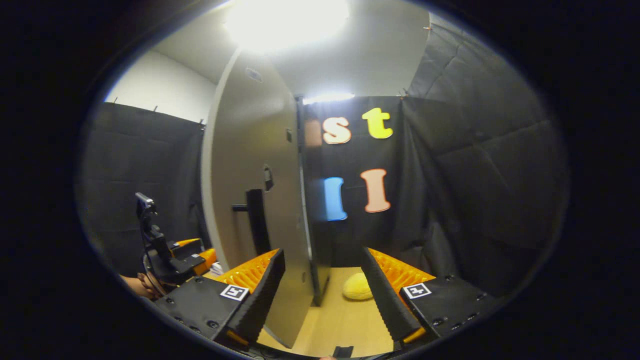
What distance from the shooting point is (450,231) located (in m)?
0.566

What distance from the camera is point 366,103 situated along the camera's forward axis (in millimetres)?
945

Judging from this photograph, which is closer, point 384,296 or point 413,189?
point 384,296

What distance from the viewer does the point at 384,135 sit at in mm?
918

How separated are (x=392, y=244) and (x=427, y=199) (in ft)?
1.276

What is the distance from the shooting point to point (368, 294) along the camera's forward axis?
18.55 inches

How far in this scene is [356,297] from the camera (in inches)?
18.96

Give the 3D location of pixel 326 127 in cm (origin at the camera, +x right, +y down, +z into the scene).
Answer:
(3.7, -40.9, 95.6)

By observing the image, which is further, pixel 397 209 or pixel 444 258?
pixel 397 209

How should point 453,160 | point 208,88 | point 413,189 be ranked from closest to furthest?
1. point 453,160
2. point 413,189
3. point 208,88

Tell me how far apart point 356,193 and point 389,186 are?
0.211 meters

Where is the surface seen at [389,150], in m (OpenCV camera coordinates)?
(0.430, -0.239, 0.910)

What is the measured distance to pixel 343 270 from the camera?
851 millimetres

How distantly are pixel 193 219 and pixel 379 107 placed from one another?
69.12 inches

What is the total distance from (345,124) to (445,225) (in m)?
0.902

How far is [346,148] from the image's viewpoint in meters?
0.940

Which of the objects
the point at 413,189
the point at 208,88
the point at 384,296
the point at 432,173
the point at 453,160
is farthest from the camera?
the point at 208,88

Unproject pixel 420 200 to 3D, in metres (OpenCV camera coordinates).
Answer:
(0.594, 0.111, 0.817)

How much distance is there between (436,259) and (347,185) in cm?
75.8

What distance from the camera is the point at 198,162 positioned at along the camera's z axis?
3.524 feet

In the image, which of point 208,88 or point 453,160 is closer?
point 453,160

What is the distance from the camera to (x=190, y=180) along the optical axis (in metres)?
1.044

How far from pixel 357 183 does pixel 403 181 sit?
0.294m
